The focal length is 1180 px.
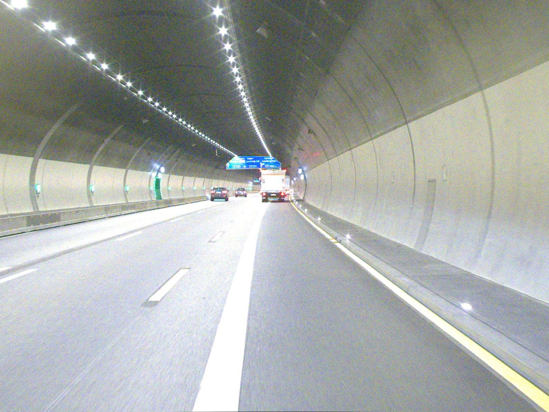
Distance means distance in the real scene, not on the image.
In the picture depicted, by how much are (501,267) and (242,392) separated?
388 inches

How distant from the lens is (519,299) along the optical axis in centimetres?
1506

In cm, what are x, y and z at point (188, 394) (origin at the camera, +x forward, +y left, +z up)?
(870, 64, -139)

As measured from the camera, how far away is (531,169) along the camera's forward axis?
55.8 feet

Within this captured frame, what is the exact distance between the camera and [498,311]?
45.6 ft

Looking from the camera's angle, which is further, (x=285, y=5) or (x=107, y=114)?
(x=107, y=114)

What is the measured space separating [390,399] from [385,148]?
30.6 m

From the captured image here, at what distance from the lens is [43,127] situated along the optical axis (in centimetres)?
6035

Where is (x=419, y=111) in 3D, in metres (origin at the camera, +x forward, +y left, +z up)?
(27.74, -3.42, 2.22)

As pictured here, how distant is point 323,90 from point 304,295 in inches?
1279

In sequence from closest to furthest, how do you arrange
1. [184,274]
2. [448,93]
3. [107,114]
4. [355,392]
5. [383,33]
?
[355,392], [184,274], [448,93], [383,33], [107,114]

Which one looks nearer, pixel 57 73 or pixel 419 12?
pixel 419 12

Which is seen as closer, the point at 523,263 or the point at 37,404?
the point at 37,404

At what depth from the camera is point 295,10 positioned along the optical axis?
33.9 m

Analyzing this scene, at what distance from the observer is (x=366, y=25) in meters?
27.1

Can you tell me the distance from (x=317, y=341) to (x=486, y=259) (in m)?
8.21

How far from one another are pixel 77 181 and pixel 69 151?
18.6 ft

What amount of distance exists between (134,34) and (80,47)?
2.81 meters

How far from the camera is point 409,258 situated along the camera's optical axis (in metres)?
24.0

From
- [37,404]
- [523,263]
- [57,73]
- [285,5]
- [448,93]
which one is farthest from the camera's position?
[57,73]

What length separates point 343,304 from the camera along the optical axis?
1525 cm

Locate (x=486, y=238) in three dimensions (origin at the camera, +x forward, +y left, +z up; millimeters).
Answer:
(19707, -3556, -544)

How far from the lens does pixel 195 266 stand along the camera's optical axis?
2204 centimetres
